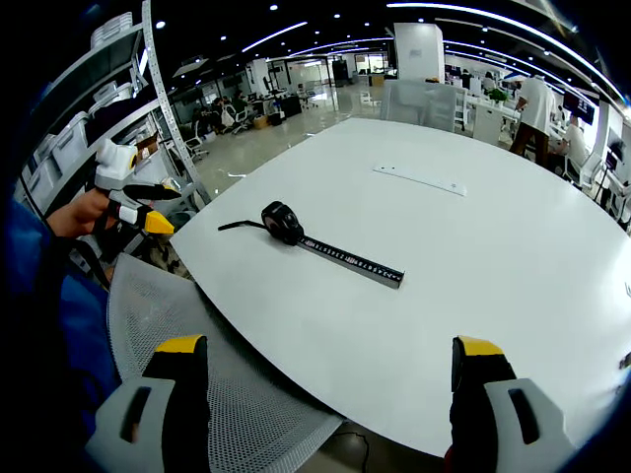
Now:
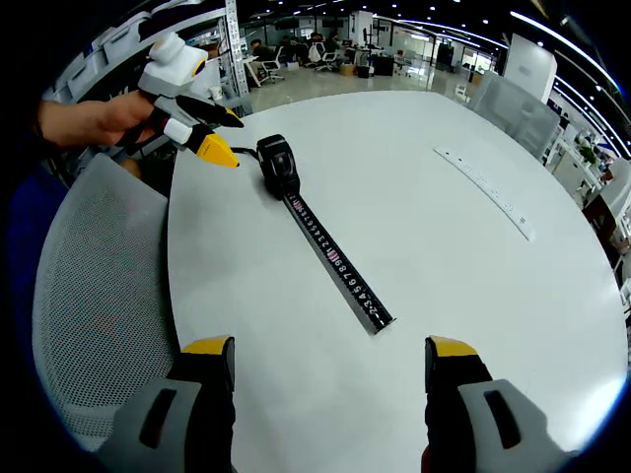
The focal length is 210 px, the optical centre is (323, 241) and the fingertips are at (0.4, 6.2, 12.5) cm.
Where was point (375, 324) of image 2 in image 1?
[396, 281]
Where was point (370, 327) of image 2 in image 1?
[394, 285]
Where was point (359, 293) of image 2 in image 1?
[377, 271]
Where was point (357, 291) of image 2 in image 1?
[375, 270]
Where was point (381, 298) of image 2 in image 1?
[389, 269]
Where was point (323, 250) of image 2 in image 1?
[344, 260]
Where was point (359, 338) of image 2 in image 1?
[389, 295]
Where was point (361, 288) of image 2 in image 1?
[376, 268]
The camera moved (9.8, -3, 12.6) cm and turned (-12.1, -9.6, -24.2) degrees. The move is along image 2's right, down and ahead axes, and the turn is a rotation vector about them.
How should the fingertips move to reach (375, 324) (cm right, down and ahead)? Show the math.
In image 1: (396, 281)
Lens distortion: small
Corrected for the turn = (396, 281) rotated by (12.1, 9.6, 24.2) degrees = (419, 273)
Shift in y = 273 - 324 = -51 px
Pixels from centre = 273 - 241 = 32 px
Depth = (focal length · move down - pixels from centre · move ahead) / shift = (210 · (-3) - 32 · 12.6) / (-51) = (-630 - 403.2) / (-51) = -1033.2 / (-51) = 20.3 cm
Right of the camera ≈ 5.4 cm
Down from the camera ≈ 8.7 cm
Offset = (right, down, depth) - fingertips = (5.4, 8.7, 20.3) - (0.4, 6.2, 12.5) = (5.0, 2.5, 7.8) cm
Would closing now pinch that exact spot? no
